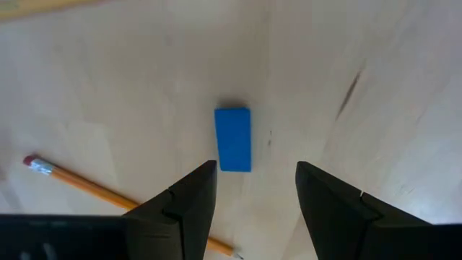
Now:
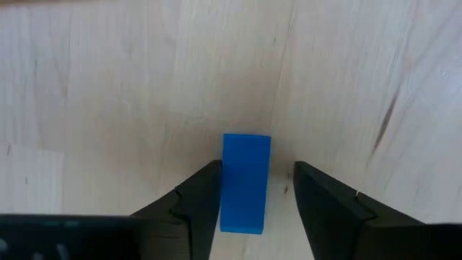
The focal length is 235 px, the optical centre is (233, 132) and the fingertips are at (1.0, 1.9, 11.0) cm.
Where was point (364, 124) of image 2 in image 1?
[331, 92]
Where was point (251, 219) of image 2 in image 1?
[243, 163]
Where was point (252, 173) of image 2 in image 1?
[239, 134]
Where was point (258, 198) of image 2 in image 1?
[245, 152]
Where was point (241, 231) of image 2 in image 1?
[236, 170]
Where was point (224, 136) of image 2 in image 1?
[214, 111]
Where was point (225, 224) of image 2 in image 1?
[225, 166]
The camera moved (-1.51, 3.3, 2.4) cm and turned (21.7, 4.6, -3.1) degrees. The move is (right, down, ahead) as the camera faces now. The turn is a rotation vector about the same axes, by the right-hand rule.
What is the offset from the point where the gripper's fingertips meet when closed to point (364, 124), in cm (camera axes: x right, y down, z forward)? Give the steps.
Same point in image 1: (331, 92)
Lens distortion: small
Corrected for the turn = (331, 92) rotated by (-21.7, -4.6, 3.1) degrees = (310, 187)
Disparity in y = 187 - 124 = 63 px
Pixels from centre = 187 - 132 = 55 px
Depth = (focal length * move down - pixels from centre * move ahead) / disparity = (235 * 3.3 - 55 * 2.4) / 63 = (775.5 - 132) / 63 = 643.5 / 63 = 10.2 cm
Right of the camera = (x - centre x) * depth / focal length = (364 - 233) * 10.2 / 235 = 5.7 cm
Down from the camera = (y - centre y) * depth / focal length = (124 - 132) * 10.2 / 235 = -0.3 cm
Offset = (right, down, depth) - fingertips = (5.7, -0.3, 10.2) - (1.0, 1.9, 11.0) = (4.7, -2.2, -0.8) cm
If I closed now, would that point be between the fingertips? no
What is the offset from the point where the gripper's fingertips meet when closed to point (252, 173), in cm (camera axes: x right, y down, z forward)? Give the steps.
Same point in image 1: (239, 134)
Lens distortion: small
Corrected for the turn = (239, 134) rotated by (-21.7, -4.6, 3.1) degrees = (217, 228)
Disparity in y = 228 - 173 = 55 px
Pixels from centre = 228 - 132 = 96 px
Depth = (focal length * move down - pixels from centre * move ahead) / disparity = (235 * 3.3 - 96 * 2.4) / 55 = (775.5 - 230.4) / 55 = 545.1 / 55 = 9.9 cm
Right of the camera = (x - centre x) * depth / focal length = (252 - 233) * 9.9 / 235 = 0.8 cm
Down from the camera = (y - centre y) * depth / focal length = (173 - 132) * 9.9 / 235 = 1.7 cm
Offset = (right, down, depth) - fingertips = (0.8, 1.7, 9.9) - (1.0, 1.9, 11.0) = (-0.2, -0.2, -1.1) cm
If I closed now, would that point be between the fingertips? yes
